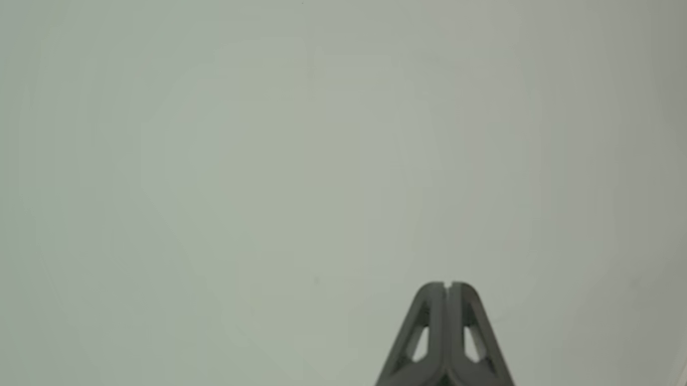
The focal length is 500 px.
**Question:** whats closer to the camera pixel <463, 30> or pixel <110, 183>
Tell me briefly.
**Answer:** pixel <463, 30>

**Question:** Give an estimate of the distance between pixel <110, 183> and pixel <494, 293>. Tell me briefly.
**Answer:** Around 18.7 inches.

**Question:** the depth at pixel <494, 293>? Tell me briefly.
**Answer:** Estimated at 24.1 inches.

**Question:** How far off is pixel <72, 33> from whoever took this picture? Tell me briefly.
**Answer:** I'd estimate 22.4 inches.

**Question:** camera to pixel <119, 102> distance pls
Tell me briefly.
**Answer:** Roughly 23.2 inches from the viewpoint.

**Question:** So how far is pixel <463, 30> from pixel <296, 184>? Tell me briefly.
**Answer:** About 9.8 inches, straight-line.

